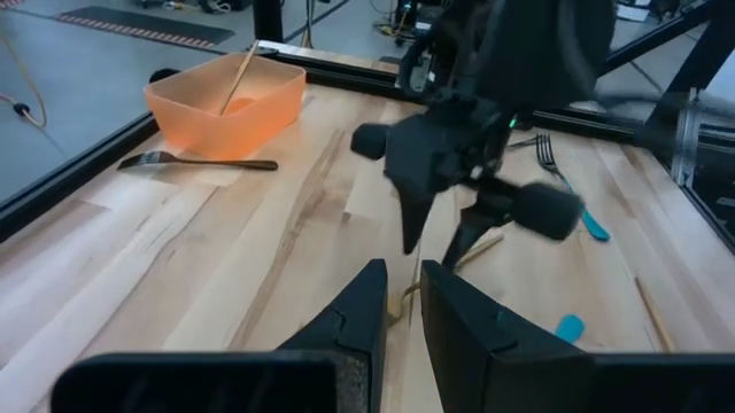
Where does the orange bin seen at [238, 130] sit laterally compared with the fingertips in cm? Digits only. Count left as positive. 16.8
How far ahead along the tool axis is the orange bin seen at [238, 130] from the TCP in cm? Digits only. 34.6
